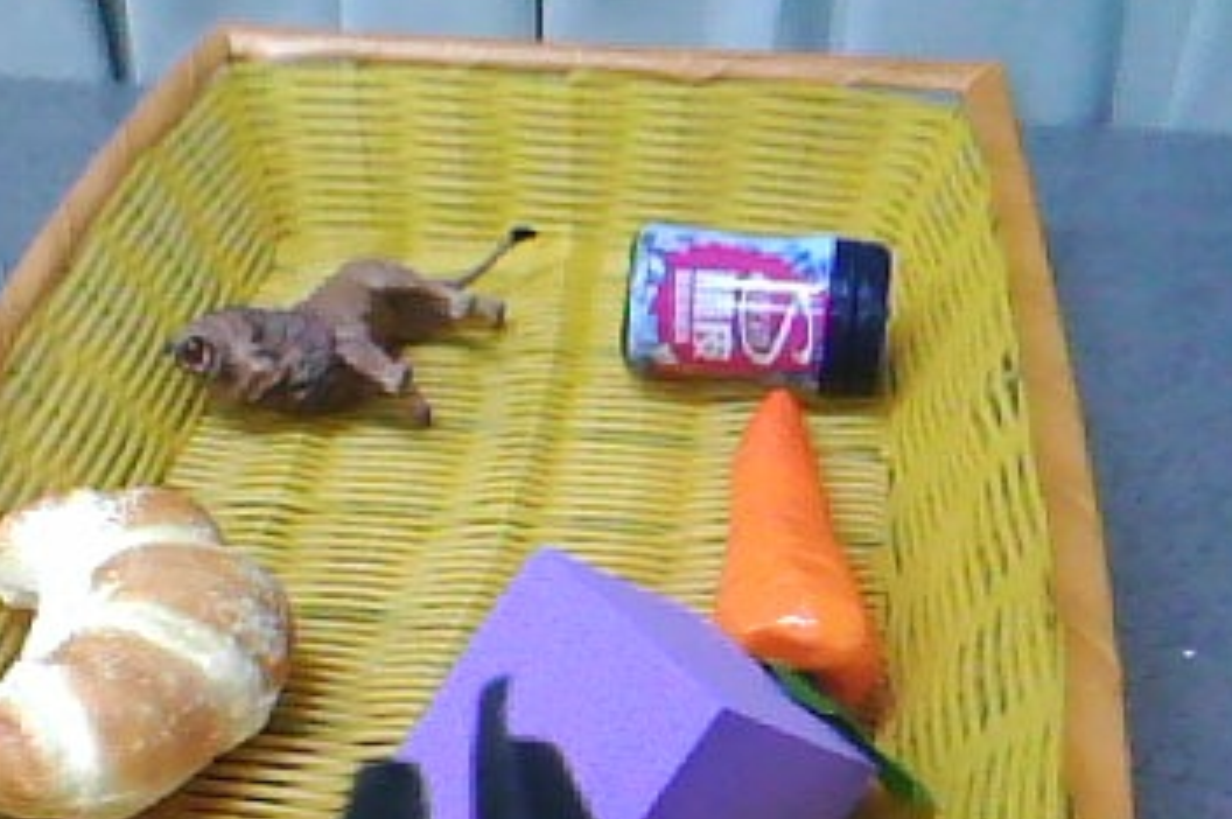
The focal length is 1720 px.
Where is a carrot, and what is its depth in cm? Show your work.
Position in the image: (785, 603)
Edge pixels: (720, 588), (839, 547)
Apparent size = √((839 - 720)² + (588 - 547)²) = 126 px
Actual size ≈ 3.1 cm
Depth = focal length · actual size / apparent size = 1720 · 3.1 / 126 = 42.3 cm
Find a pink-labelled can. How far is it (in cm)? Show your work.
Position in the image: (726, 306)
Edge pixels: (628, 300), (887, 319)
Apparent size = √((887 - 628)² + (319 - 300)²) = 260 px
Actual size ≈ 7.7 cm
Depth = focal length · actual size / apparent size = 1720 · 7.7 / 260 = 50.9 cm
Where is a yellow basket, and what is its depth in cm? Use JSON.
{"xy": [281, 155], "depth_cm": 62.6}
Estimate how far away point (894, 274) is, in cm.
58.2
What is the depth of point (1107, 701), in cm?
34.9
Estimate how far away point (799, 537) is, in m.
0.432
